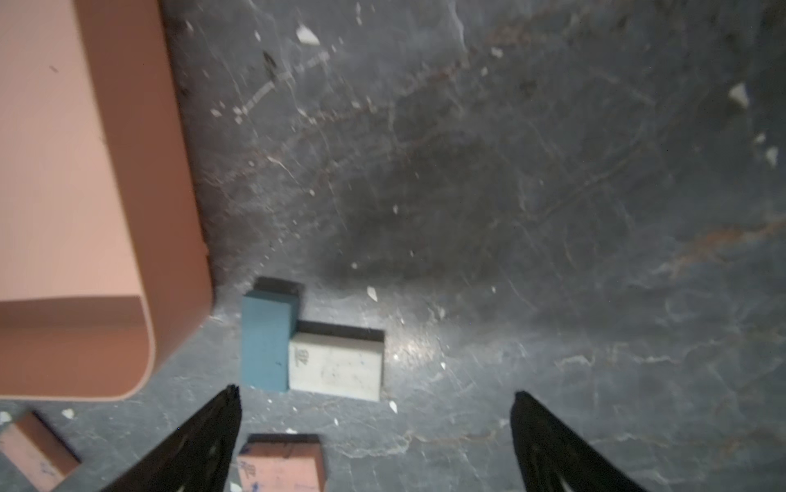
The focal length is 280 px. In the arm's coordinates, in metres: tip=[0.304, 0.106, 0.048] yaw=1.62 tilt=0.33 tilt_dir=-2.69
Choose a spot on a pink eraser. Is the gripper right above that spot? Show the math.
Pink eraser: at (282, 467)
Where the gripper would land: (392, 343)
Error right in the picture: about -0.056 m
Error up in the picture: about -0.066 m
Picture right, in the arm's axes = (cos(yaw), sin(yaw)) = (cos(1.62), sin(1.62)) = (-0.049, 0.999)
Picture up, in the arm's axes = (-sin(yaw), cos(yaw)) = (-0.999, -0.049)
Move = error right * picture right + error up * picture up = -0.056 * (-0.049, 0.999) + (-0.066) * (-0.999, -0.049) = (0.069, -0.053) m
Goal = tip + move = (0.304, 0.106) + (0.069, -0.053) = (0.373, 0.053) m
Length of the move = sqrt(0.069^2 + (-0.053)^2) = 0.087 m
Lined up (within 0.02 m)? 0.087 >= 0.02, so no
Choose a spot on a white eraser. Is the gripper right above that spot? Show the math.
White eraser: at (334, 364)
Where the gripper would land: (392, 343)
Error right in the picture: about -0.026 m
Error up in the picture: about -0.008 m
Picture right, in the arm's axes = (cos(yaw), sin(yaw)) = (cos(1.62), sin(1.62)) = (-0.049, 0.999)
Picture up, in the arm's axes = (-sin(yaw), cos(yaw)) = (-0.999, -0.049)
Move = error right * picture right + error up * picture up = -0.026 * (-0.049, 0.999) + (-0.008) * (-0.999, -0.049) = (0.009, -0.026) m
Goal = tip + move = (0.304, 0.106) + (0.009, -0.026) = (0.313, 0.080) m
Length of the move = sqrt(0.009^2 + (-0.026)^2) = 0.028 m
Lined up (within 0.02 m)? 0.028 >= 0.02, so no
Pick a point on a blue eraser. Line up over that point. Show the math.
Blue eraser: at (268, 308)
Where the gripper would land: (392, 343)
Error right in the picture: about -0.057 m
Error up in the picture: about 0.017 m
Picture right, in the arm's axes = (cos(yaw), sin(yaw)) = (cos(1.62), sin(1.62)) = (-0.049, 0.999)
Picture up, in the arm's axes = (-sin(yaw), cos(yaw)) = (-0.999, -0.049)
Move = error right * picture right + error up * picture up = -0.057 * (-0.049, 0.999) + 0.017 * (-0.999, -0.049) = (-0.014, -0.058) m
Goal = tip + move = (0.304, 0.106) + (-0.014, -0.058) = (0.290, 0.048) m
Length of the move = sqrt((-0.014)^2 + (-0.058)^2) = 0.060 m
Lined up already (within 0.02 m)? 0.060 >= 0.02, so no
